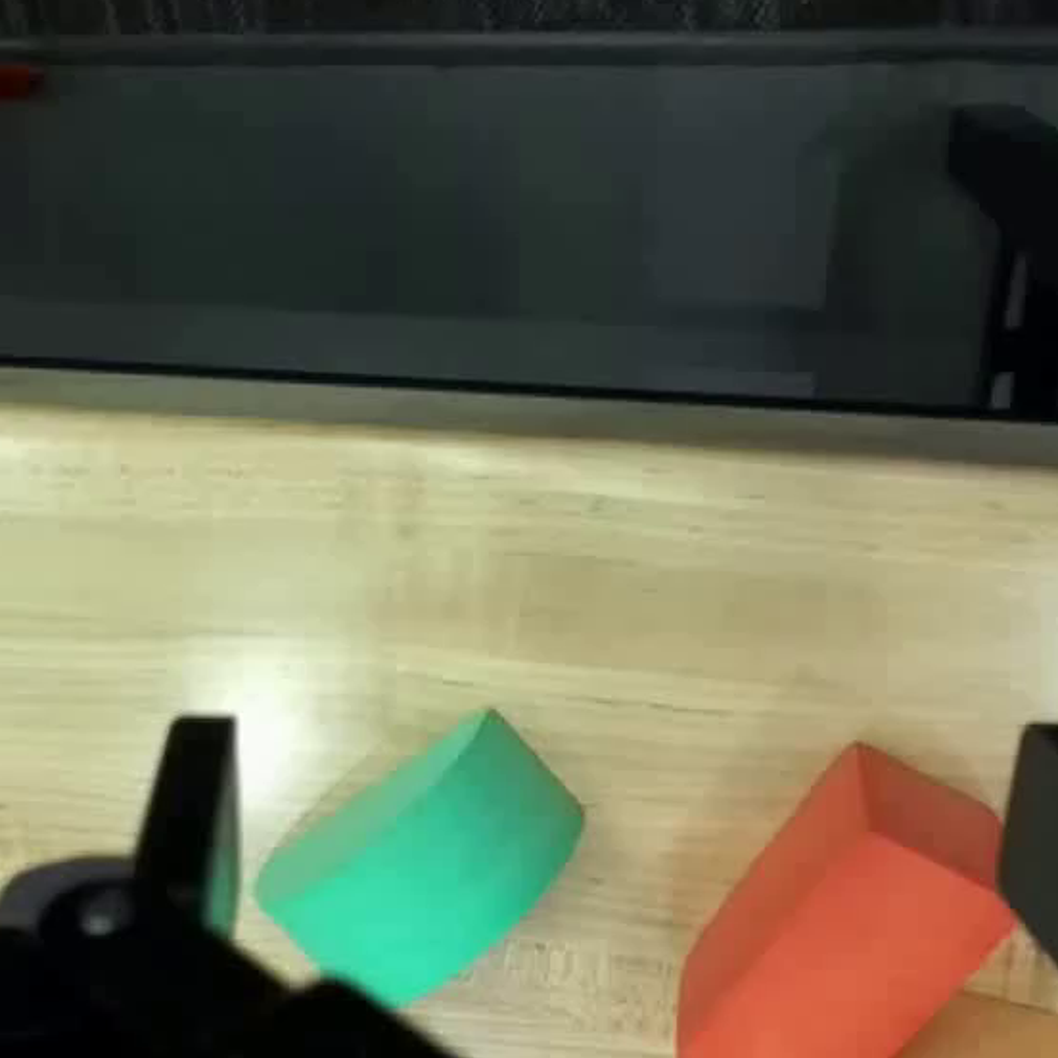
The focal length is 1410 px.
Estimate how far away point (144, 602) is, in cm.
34.6
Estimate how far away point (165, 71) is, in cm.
131.4
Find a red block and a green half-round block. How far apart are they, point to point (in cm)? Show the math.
Red block: pixel (865, 917), depth ≈ 28.7 cm
Green half-round block: pixel (405, 882), depth ≈ 31.3 cm
Offset across the image ≈ 9.3 cm
Depth offset = 31.3 − 28.7 = 2.6 cm
Straight-line distance = √(offset across the image² + depth offset²) = √(9.3² + 2.6²) = 9.7 cm
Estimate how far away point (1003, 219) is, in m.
0.895
